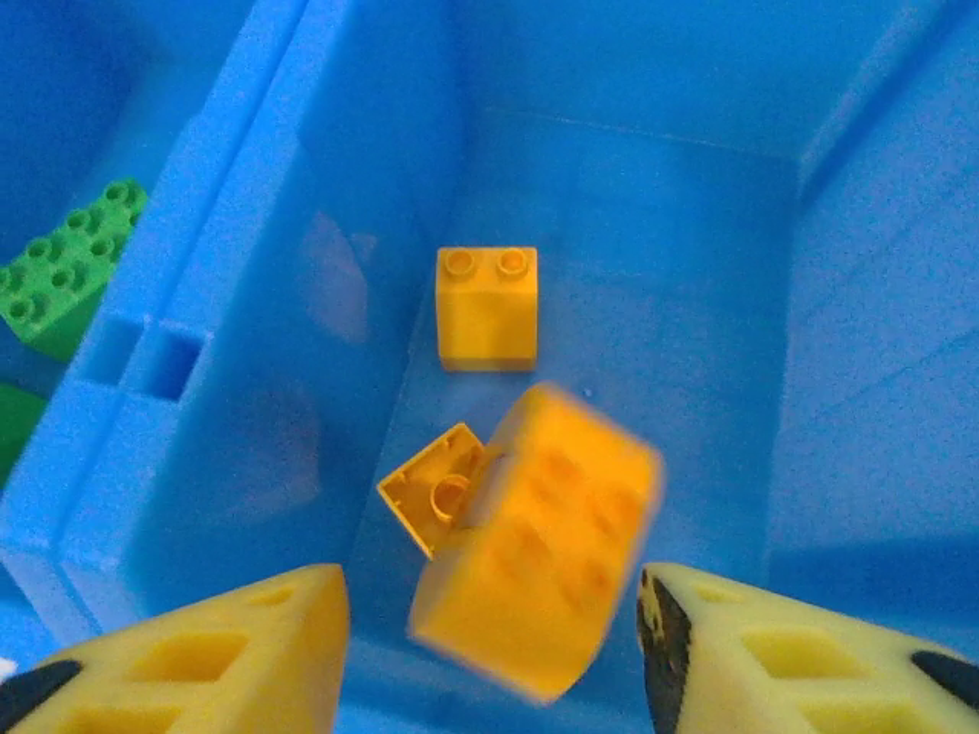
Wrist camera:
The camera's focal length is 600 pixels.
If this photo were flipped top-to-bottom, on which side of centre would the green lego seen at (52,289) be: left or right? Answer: left
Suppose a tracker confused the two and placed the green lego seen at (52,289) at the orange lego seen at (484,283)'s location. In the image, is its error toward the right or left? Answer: right
